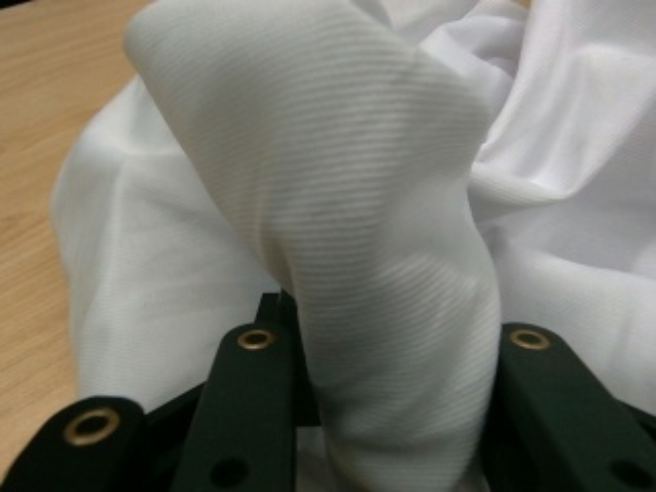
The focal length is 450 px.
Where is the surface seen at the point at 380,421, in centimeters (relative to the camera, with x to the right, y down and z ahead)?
(0.8, 2.7, 6.9)

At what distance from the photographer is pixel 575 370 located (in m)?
0.07

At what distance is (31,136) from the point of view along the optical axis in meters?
0.23

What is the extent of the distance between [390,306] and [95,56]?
0.30 metres

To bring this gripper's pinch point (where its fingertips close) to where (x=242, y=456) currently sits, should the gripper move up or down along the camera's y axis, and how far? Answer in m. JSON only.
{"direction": "down", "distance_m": 0.018}

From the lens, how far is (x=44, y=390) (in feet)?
0.47

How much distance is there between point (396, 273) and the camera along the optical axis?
0.201 feet

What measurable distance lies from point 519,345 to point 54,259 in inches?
7.03

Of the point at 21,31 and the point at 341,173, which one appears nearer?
the point at 341,173

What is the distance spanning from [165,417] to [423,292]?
4.3 cm

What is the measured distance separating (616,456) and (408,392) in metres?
0.03

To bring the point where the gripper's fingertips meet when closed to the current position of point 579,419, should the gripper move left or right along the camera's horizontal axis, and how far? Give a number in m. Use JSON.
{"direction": "right", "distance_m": 0.024}

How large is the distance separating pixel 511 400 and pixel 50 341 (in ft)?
0.51

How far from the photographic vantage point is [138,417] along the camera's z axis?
2.36 inches

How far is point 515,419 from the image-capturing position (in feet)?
0.21

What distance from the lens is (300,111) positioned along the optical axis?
0.180 feet

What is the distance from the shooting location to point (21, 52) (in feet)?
0.94

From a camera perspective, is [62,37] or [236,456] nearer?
[236,456]

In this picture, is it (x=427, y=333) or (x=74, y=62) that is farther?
(x=74, y=62)

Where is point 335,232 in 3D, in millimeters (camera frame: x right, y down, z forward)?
(1, -2, 58)

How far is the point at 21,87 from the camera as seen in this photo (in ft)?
0.85

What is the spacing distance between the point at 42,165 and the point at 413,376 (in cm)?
22.3

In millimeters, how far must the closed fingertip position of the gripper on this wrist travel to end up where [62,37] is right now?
303

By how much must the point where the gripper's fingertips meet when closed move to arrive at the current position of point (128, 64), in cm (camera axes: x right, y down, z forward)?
(-13.4, -12.0, 16.1)

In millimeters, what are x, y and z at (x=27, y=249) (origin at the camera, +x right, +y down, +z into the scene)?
(-126, 1, 182)
